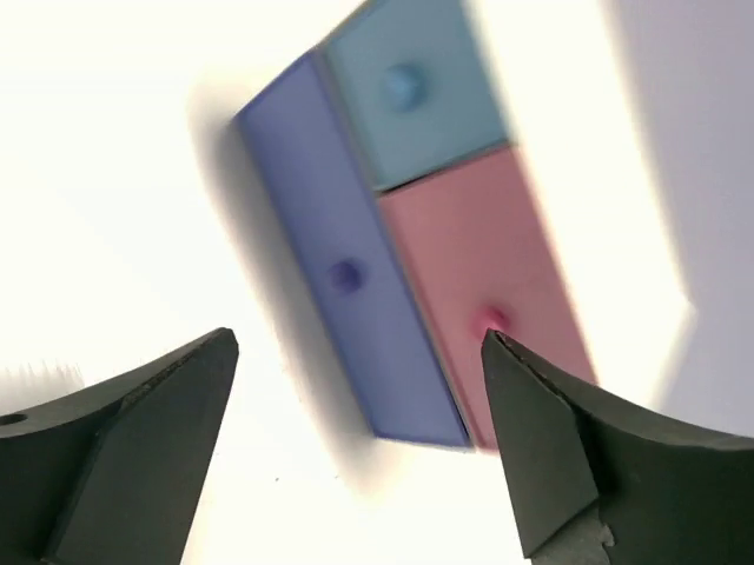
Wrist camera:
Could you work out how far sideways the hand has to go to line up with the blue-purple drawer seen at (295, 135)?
1.5 in to the left.
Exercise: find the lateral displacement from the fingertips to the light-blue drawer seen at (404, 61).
0.6 in to the right.
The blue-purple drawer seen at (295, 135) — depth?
9.5 in.
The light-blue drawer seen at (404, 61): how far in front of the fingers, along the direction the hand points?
3.8 in.
